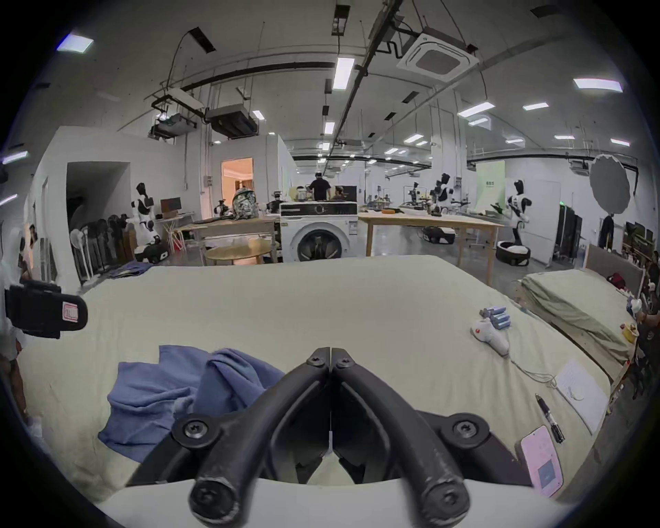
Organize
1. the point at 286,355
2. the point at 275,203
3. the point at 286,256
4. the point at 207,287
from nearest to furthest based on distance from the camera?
the point at 286,355 < the point at 207,287 < the point at 286,256 < the point at 275,203

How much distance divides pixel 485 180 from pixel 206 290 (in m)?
5.80

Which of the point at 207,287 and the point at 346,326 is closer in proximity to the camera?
the point at 346,326

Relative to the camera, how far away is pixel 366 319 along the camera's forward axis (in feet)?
1.70

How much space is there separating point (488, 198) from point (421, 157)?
14.729ft

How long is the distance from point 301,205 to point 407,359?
1258 mm

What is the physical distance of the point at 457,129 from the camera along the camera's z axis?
4.69 m

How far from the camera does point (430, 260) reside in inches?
38.87

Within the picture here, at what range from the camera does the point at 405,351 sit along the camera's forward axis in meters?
0.39

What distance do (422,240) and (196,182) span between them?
666.6 cm

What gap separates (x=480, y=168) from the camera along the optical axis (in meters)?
3.76

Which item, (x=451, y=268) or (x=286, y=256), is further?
(x=286, y=256)

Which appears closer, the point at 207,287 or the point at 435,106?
the point at 207,287

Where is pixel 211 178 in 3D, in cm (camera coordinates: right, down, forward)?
(-395.3, -285.9, 533.1)

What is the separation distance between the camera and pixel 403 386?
0.30 meters

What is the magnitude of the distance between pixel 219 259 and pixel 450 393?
1761 millimetres

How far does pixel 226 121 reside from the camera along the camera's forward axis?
3.86 m

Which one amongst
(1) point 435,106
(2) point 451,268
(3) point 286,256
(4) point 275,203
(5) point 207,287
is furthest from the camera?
(1) point 435,106

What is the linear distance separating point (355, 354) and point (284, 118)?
9004 millimetres

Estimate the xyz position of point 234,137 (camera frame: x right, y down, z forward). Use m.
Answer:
(-3.074, -4.074, 4.933)

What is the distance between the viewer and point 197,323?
1.529ft

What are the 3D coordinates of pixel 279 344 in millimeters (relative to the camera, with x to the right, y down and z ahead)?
(-117, 189, 422)

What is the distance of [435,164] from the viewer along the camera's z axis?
18.359ft
